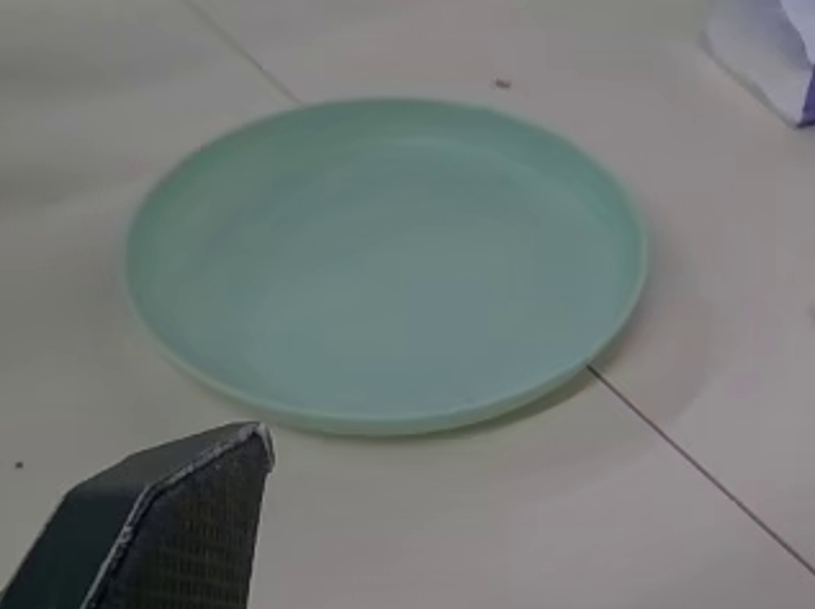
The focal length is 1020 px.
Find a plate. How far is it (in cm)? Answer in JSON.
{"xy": [361, 258], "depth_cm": 40.9}
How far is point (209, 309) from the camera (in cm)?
38.1
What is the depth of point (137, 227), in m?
0.399
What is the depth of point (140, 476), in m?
0.080
